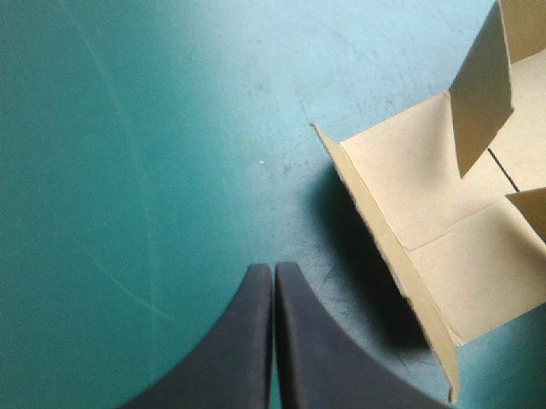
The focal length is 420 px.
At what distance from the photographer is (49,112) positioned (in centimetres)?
37.3

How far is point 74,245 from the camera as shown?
33.9cm

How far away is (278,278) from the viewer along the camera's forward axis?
0.104 meters

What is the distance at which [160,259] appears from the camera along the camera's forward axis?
0.335 metres

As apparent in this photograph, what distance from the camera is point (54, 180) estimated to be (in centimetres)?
35.5

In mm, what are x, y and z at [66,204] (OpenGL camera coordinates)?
(-167, -18, -349)

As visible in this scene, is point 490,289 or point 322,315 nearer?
point 322,315

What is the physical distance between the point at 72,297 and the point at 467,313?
29.9 centimetres

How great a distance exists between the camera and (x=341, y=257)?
333 mm

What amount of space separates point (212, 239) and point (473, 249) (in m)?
0.203

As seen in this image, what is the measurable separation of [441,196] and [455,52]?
13.7 centimetres

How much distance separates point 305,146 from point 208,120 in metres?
0.088

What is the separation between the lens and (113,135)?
366 millimetres

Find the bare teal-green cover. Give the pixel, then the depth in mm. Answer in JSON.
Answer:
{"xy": [129, 170], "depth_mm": 356}

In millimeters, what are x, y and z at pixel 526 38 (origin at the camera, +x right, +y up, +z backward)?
(203, 115, -337)

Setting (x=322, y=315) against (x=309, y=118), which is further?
(x=309, y=118)

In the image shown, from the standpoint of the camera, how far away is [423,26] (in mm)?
390
